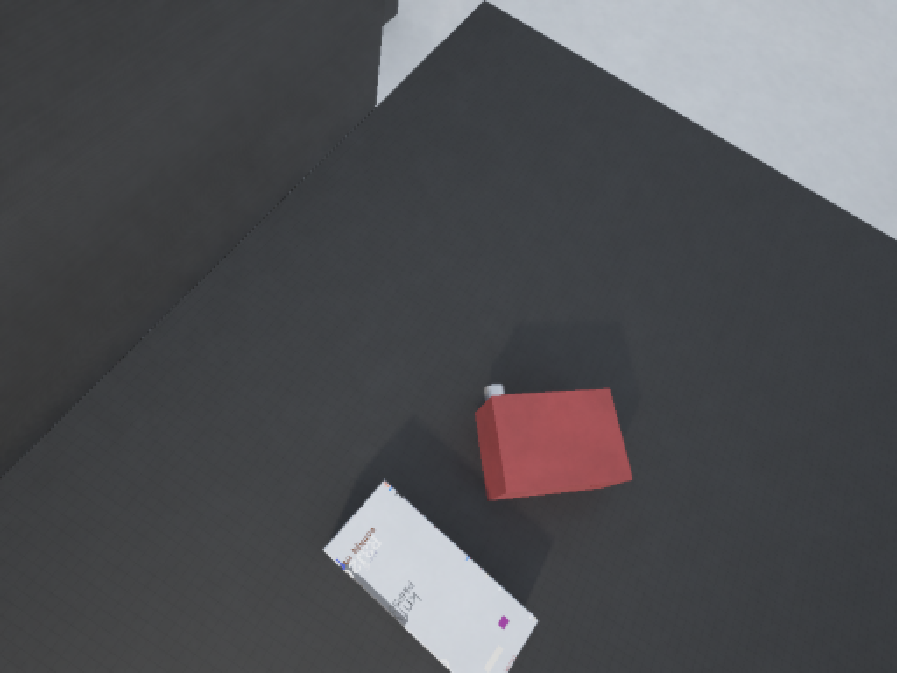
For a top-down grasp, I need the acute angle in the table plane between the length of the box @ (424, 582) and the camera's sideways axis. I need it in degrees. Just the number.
39
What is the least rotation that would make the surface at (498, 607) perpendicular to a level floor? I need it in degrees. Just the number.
90
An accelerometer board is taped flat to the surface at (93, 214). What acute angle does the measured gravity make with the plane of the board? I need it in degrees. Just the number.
0
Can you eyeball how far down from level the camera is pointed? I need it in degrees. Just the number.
63
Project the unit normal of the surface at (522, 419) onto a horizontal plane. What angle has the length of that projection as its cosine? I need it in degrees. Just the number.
90
